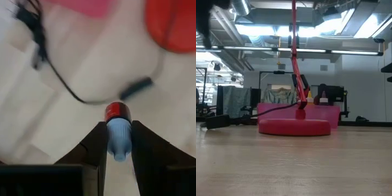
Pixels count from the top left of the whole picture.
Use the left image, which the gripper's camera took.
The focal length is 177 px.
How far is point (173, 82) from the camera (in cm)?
31.4
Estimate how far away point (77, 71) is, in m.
0.310
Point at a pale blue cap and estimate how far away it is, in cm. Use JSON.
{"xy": [117, 130], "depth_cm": 9.7}
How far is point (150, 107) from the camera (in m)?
0.315
